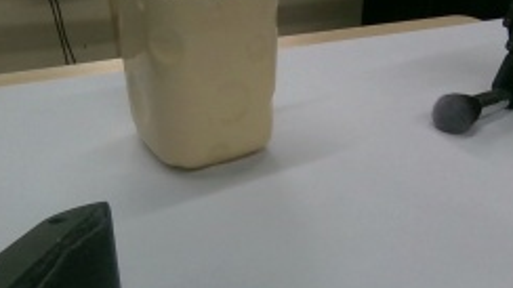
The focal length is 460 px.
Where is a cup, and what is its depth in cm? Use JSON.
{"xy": [198, 64], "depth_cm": 25.3}
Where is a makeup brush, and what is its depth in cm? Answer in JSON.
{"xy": [469, 106], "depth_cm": 34.9}
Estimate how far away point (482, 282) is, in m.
0.229
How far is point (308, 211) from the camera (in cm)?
27.0
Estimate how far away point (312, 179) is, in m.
0.297
